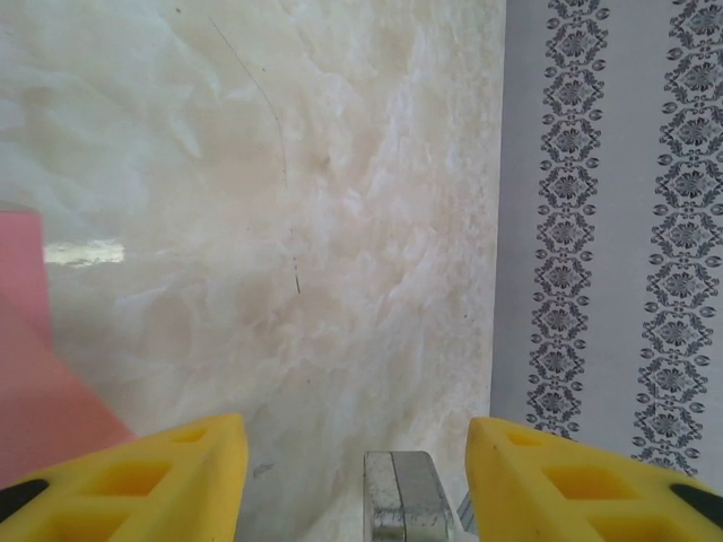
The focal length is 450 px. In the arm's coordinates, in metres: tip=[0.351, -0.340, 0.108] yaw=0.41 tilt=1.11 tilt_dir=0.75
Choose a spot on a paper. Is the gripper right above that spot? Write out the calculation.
Paper: at (35, 394)
Spot straight below the gripper: (97, 364)
Error right in the image ≈ -0.018 m
Error up in the image ≈ -0.004 m
Image right, in the arm's axes = (cos(yaw), sin(yaw)) = (cos(0.41), sin(0.41)) = (0.917, 0.399)
Image up, in the arm's axes = (-sin(yaw), cos(yaw)) = (-0.399, 0.917)
Move = error right × image right + error up × image up = -0.018 × (0.917, 0.399) + (-0.004) × (-0.399, 0.917) = (-0.015, -0.011) m
Goal = tip + move = (0.351, -0.340) + (-0.015, -0.011) = (0.336, -0.351) m
Distance to move = √((-0.015)² + (-0.011)²) = 0.019 m
Lined up (within 0.02 m)? 0.019 < 0.02, so yes
